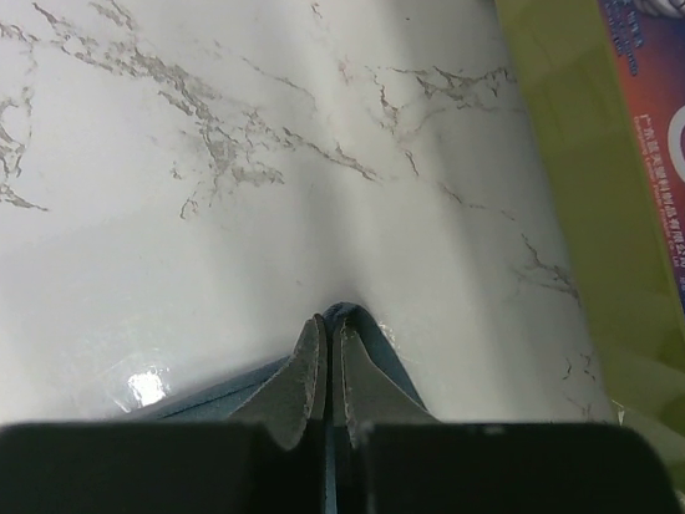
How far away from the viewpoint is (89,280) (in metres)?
0.15

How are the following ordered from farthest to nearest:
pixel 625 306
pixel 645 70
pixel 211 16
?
pixel 211 16, pixel 625 306, pixel 645 70

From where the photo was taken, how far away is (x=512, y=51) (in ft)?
0.41

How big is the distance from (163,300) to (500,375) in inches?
4.34

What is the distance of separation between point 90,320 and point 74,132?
0.187 feet

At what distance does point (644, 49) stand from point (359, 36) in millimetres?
90

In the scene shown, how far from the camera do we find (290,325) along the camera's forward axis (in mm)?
153

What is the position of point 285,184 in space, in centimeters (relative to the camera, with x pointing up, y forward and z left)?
(2.2, 15.0, 1.7)

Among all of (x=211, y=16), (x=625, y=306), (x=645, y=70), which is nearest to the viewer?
(x=645, y=70)

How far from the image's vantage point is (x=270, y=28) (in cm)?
14.8

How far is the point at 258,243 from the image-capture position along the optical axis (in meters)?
0.15

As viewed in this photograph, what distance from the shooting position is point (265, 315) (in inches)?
5.99

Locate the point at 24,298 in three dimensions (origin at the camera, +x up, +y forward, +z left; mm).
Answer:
(-13, 146, 97)

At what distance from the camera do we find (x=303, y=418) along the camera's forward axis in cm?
7.8

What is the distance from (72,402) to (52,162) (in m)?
0.07

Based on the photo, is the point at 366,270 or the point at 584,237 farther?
the point at 366,270

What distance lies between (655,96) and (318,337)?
0.09 meters

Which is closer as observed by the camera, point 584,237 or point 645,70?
point 645,70

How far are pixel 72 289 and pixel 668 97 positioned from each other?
15.5cm

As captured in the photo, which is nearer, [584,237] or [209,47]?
[584,237]

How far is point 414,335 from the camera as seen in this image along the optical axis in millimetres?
156

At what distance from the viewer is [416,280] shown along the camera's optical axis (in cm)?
15.5

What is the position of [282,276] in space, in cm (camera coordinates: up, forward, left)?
(-0.6, 15.2, 1.9)
